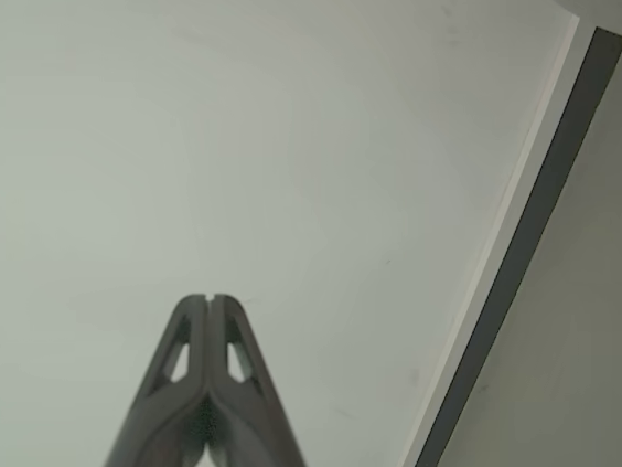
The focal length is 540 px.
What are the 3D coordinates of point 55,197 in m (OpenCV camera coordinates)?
(-0.299, -0.045, 0.603)

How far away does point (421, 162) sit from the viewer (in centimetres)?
68.9

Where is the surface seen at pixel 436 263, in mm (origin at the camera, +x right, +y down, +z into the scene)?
(163, 41, 760)

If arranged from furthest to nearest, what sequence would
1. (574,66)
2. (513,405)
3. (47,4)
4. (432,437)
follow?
(432,437) → (513,405) → (574,66) → (47,4)

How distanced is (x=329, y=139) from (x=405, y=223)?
15.5 cm

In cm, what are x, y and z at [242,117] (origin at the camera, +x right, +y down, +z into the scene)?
(-7.8, -12.9, 61.3)

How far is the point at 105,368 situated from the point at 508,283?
1.885 feet

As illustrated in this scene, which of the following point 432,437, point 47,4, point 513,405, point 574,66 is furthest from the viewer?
point 432,437

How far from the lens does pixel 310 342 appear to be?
0.778 metres

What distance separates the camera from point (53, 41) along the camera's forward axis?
0.533 meters

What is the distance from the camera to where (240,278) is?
0.706 metres

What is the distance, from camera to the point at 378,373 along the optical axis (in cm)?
83.0

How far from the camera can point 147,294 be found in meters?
0.687

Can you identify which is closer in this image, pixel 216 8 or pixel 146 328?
pixel 216 8

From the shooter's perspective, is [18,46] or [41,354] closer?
[18,46]

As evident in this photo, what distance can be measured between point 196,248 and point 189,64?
0.726 ft

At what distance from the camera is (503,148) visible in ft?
2.308

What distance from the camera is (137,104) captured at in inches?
22.80

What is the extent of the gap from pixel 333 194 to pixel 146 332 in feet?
1.022

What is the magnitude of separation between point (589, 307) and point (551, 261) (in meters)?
0.086

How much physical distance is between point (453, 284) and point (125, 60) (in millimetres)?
514

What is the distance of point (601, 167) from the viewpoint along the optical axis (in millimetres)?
696

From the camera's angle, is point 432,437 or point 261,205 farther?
point 432,437
